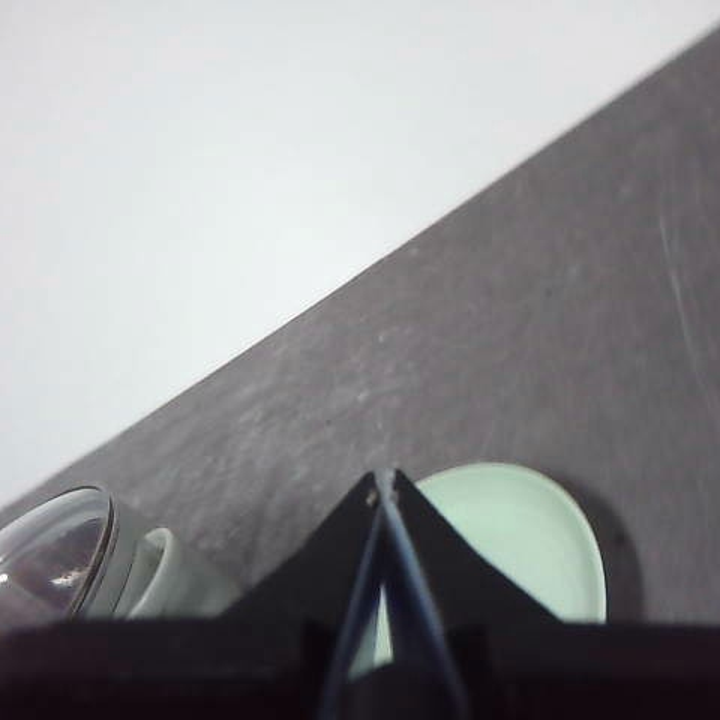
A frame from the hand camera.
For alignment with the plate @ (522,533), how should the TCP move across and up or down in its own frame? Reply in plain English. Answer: It's 7.5 cm to the right and 14.6 cm down in the gripper's frame.
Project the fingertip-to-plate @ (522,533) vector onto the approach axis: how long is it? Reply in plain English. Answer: Something like 18.7 cm.
